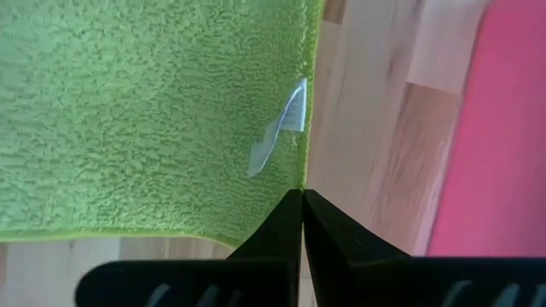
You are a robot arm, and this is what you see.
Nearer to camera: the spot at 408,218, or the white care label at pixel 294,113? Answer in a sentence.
Of the spot at 408,218 and the white care label at pixel 294,113, the shallower in depth is the white care label at pixel 294,113.
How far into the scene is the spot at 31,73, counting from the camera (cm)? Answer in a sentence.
Measured from the camera, the spot at 31,73 is 10.5 cm away.
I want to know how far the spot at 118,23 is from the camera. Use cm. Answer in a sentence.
The z-distance from the camera to the spot at 118,23 is 10.8 cm.
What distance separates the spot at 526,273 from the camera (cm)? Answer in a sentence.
Along the camera's viewing axis, the spot at 526,273 is 3.4 cm out.
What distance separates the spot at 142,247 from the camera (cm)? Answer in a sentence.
The distance from the camera to the spot at 142,247 is 12.6 cm.
